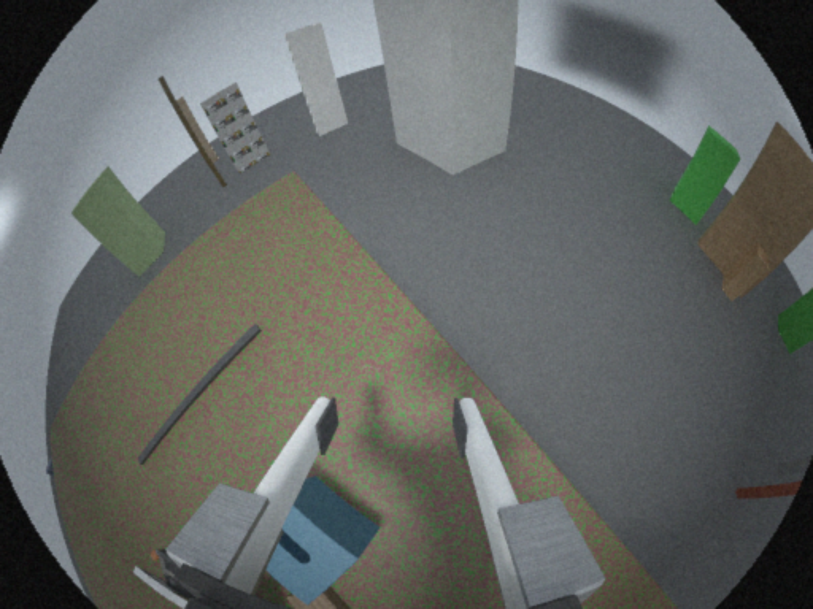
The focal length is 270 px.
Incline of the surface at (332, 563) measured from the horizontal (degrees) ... 0 degrees
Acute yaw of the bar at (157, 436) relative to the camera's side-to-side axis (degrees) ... 45 degrees
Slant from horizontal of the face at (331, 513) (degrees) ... 90 degrees
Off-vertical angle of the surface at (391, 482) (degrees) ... 90 degrees
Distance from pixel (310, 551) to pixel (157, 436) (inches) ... 10.3 inches
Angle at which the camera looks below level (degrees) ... 62 degrees
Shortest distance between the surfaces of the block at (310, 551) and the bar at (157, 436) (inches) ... 6.0 inches
